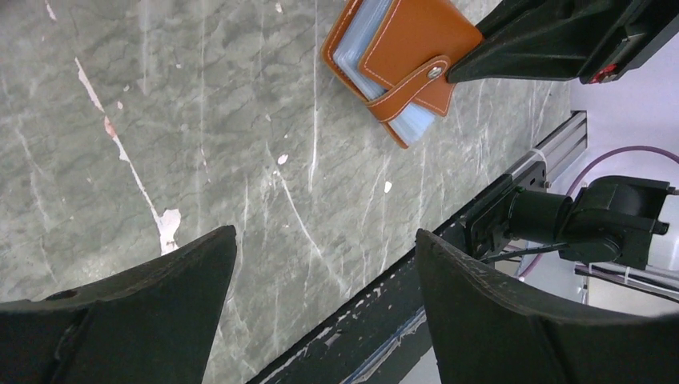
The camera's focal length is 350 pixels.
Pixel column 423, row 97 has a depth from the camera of 22.8 centimeters.
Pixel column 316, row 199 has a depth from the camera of 25.5 centimeters.
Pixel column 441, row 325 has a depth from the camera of 11.0 centimeters.
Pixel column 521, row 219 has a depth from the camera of 41.2 centimeters.
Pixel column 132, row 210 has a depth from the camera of 18.1 centimeters.
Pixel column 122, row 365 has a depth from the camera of 7.2 centimeters.
